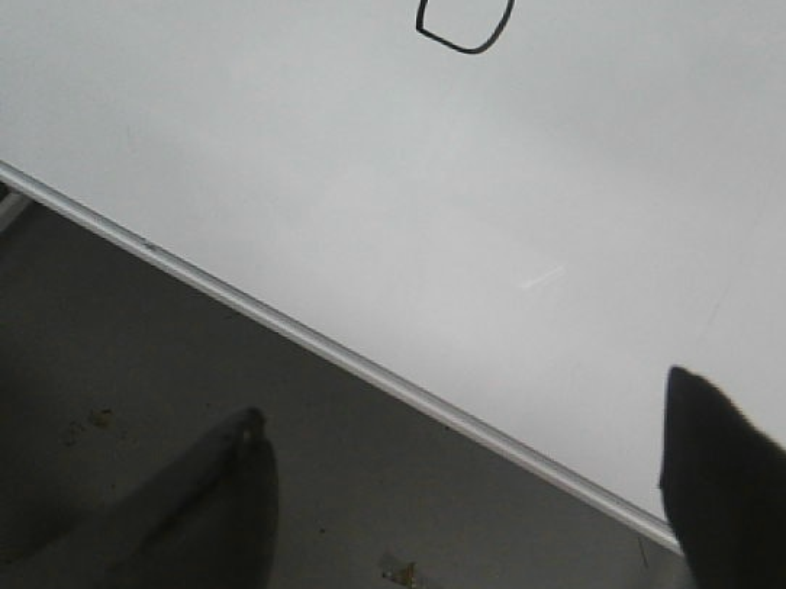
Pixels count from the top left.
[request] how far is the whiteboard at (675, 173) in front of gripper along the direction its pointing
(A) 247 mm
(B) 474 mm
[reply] A
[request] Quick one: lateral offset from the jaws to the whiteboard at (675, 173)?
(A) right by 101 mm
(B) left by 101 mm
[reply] A
